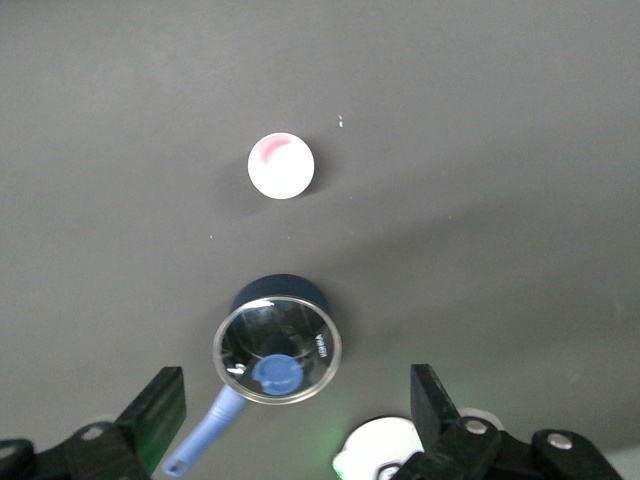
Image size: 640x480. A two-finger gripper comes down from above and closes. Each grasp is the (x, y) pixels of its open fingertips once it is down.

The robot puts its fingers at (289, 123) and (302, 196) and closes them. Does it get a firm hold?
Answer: Yes

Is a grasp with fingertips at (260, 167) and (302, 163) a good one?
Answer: No

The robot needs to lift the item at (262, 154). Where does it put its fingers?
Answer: [[245, 156], [316, 166]]

